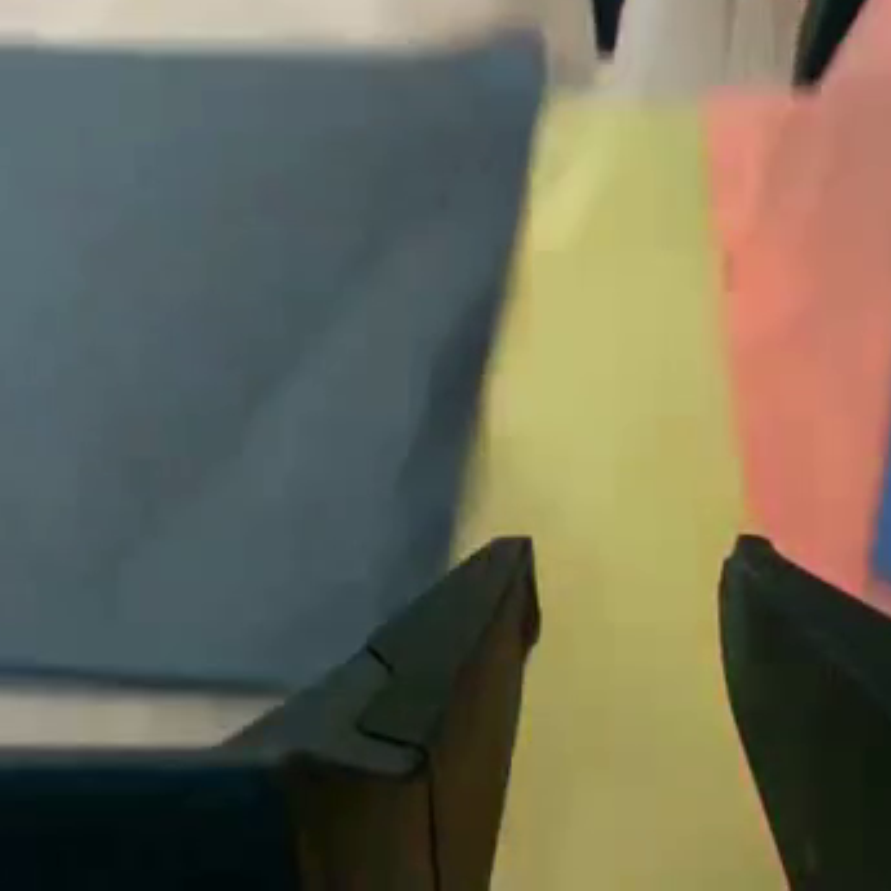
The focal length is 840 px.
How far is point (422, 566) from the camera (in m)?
0.170
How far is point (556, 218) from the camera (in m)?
0.233
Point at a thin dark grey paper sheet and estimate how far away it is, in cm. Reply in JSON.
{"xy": [104, 275], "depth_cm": 22.8}
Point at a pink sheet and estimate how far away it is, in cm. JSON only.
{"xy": [809, 153], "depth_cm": 24.3}
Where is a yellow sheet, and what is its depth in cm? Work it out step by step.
Location: (603, 476)
Edge pixels: (465, 517), (740, 488)
Size in pixels = √((740 − 465)² + (517 − 488)²) = 277 px
True size ≈ 5.9 cm
Distance from the camera = focal length × true size / size in pixels = 840 × 5.9 / 277 = 17.9 cm
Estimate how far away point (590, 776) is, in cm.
14.4
